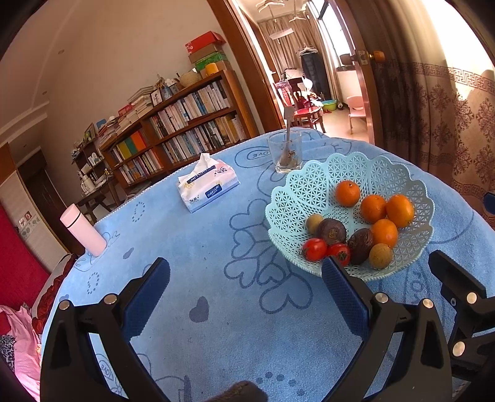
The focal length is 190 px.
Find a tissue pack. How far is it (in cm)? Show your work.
Location: (212, 177)
Opposite edges: (180, 194), (227, 164)
Size in pixels = √((227 - 180)² + (194 - 164)²) = 56 px
Real size ≈ 12.1 cm
Depth = focal length × real size / size in pixels = 190 × 12.1 / 56 = 41.1 cm
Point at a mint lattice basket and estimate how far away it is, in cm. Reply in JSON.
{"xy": [306, 193], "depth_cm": 28.2}
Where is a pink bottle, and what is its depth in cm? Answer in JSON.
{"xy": [86, 231], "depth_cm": 38.3}
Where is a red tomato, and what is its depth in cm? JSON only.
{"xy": [339, 250], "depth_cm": 17.6}
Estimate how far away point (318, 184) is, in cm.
28.6
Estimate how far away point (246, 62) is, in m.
1.092
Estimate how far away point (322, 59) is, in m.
3.178
